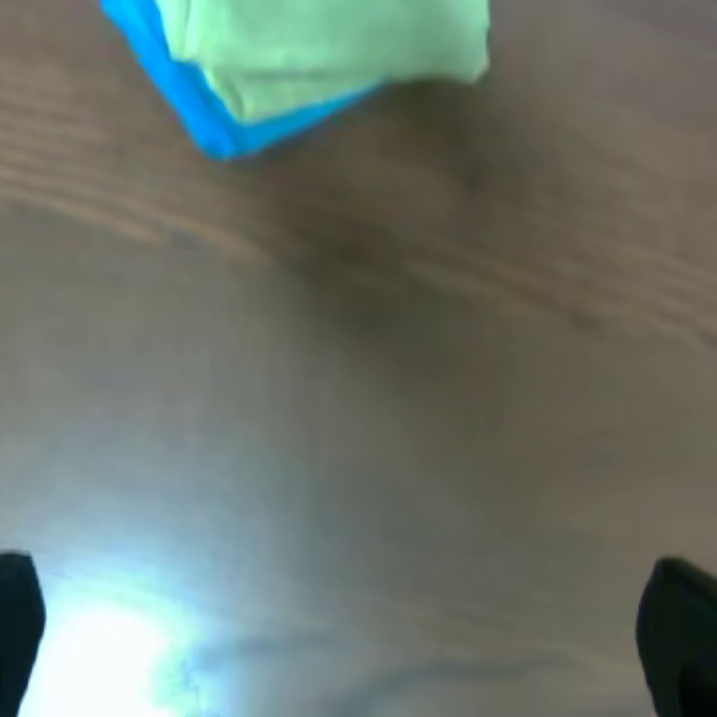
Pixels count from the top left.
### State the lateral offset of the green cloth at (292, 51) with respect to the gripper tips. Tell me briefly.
Close to 0.7 in to the left.

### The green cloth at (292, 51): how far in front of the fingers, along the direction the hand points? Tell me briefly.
Close to 9.3 in.

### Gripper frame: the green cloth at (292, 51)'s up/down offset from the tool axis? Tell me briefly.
Around 2.6 in up, I think.

